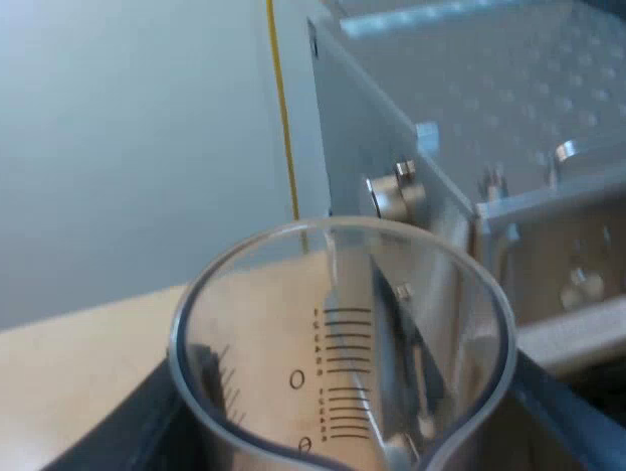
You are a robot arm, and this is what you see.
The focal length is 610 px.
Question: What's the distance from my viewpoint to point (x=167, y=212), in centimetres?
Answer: 106.1 cm

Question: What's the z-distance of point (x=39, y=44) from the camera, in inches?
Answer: 34.6 in

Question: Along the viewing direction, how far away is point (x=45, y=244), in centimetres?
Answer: 102.7 cm

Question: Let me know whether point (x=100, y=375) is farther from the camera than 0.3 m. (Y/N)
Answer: Y

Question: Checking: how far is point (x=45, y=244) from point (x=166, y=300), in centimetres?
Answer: 44.8 cm

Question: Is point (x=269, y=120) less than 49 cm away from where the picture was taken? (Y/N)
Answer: N

